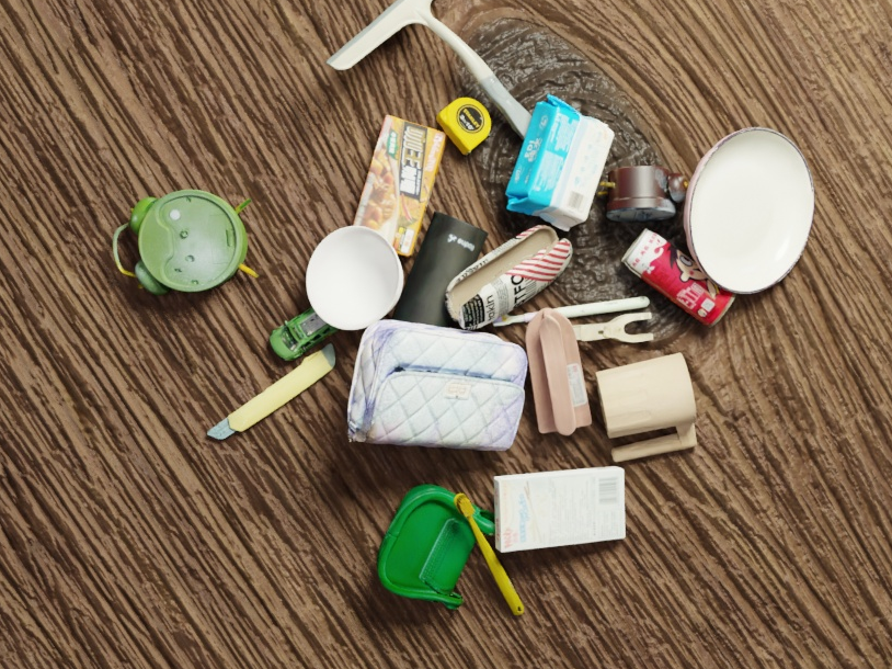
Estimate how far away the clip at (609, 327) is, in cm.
119.7
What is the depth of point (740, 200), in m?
1.152
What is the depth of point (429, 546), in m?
1.135
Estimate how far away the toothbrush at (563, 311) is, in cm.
120.2
